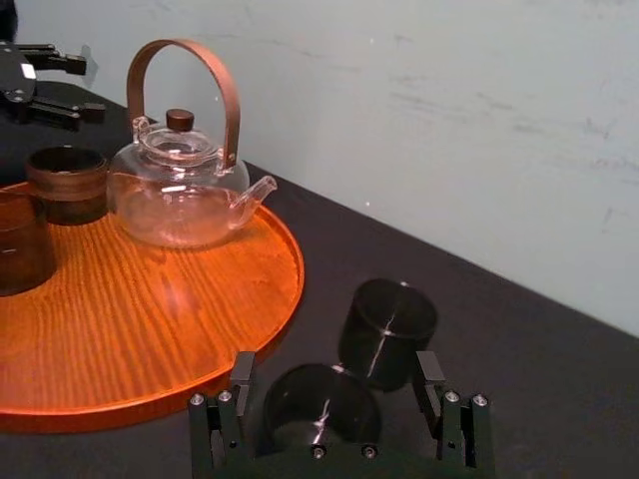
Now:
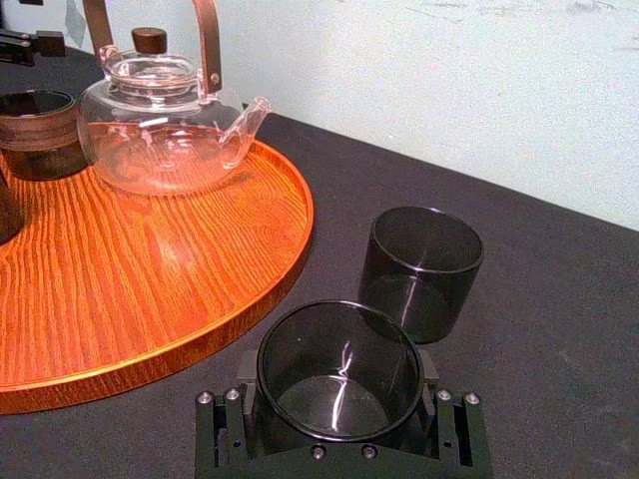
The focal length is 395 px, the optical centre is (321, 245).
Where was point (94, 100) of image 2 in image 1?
[124, 164]
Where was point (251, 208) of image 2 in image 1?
[250, 263]
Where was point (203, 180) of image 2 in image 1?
[212, 237]
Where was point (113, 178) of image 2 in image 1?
[131, 228]
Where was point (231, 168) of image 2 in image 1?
[235, 228]
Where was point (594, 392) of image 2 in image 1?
[512, 433]
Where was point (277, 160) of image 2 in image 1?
[272, 221]
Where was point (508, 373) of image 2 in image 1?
hidden
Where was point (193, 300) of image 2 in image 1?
[205, 344]
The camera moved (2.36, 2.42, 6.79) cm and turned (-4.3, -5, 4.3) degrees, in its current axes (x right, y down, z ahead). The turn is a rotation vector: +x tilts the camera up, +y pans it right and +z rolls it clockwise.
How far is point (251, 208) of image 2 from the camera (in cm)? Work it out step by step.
Match in image 1: (250, 263)
Lens distortion: small
Without the rotation = (250, 263) rotated by (4.3, 5, -4.3) degrees = (286, 237)
Shift in x = 286 - 251 = 35 px
Pixels from centre = 286 - 321 = -35 px
Depth = (focal length * move right - pixels from centre * move ahead) / shift = (395 * 2.36 - (-35) * 6.79) / 35 = (932.2 - (-237.65)) / 35 = 1169.85 / 35 = 33.4 cm
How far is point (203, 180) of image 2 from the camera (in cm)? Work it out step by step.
Match in image 1: (212, 237)
Lens distortion: small
Without the rotation = (212, 237) rotated by (4.3, 5, -4.3) degrees = (247, 215)
Shift in x = 247 - 203 = 44 px
Pixels from centre = 247 - 321 = -74 px
Depth = (focal length * move right - pixels from centre * move ahead) / shift = (395 * 2.36 - (-74) * 6.79) / 44 = (932.2 - (-502.46)) / 44 = 1434.66 / 44 = 32.6 cm
